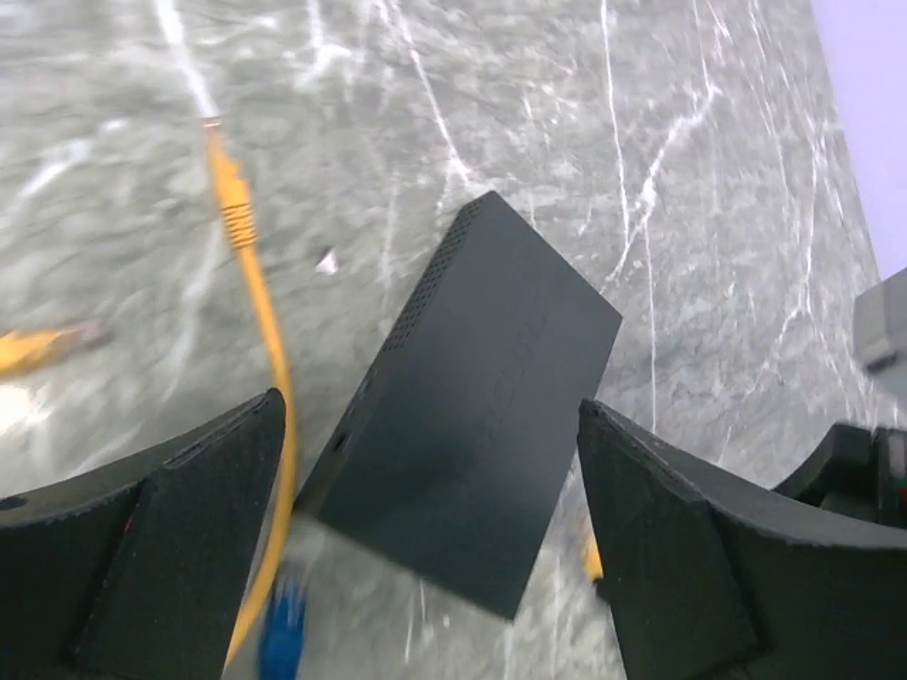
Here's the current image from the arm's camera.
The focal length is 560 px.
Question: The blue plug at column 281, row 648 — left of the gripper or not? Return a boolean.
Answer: True

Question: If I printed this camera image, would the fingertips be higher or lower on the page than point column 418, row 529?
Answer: Higher

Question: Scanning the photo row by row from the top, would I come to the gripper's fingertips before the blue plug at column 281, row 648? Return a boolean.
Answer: True

